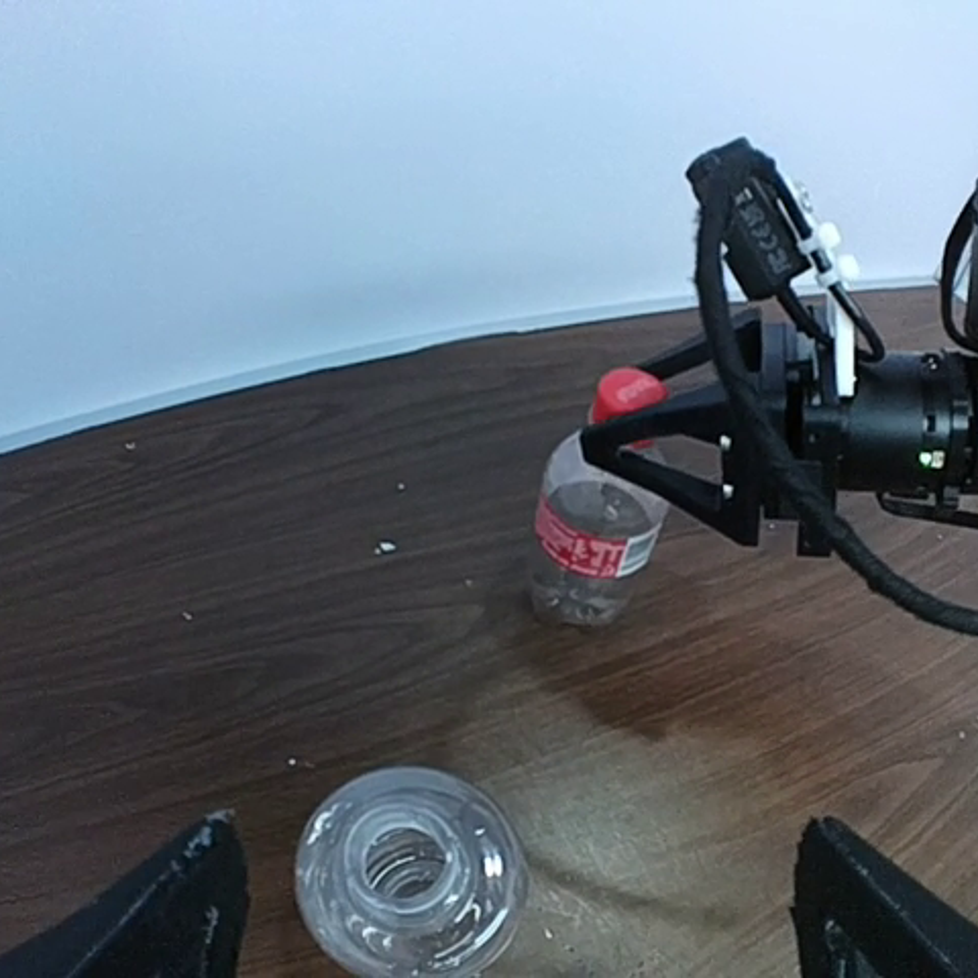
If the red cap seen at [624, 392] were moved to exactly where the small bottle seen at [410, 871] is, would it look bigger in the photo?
yes
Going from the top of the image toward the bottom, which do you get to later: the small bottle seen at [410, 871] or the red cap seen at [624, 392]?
the small bottle
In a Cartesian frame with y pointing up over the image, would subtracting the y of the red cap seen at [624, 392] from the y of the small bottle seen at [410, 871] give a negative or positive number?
negative
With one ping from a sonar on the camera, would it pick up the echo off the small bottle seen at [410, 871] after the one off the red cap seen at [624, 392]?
no
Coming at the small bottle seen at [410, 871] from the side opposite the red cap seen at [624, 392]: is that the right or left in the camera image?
left
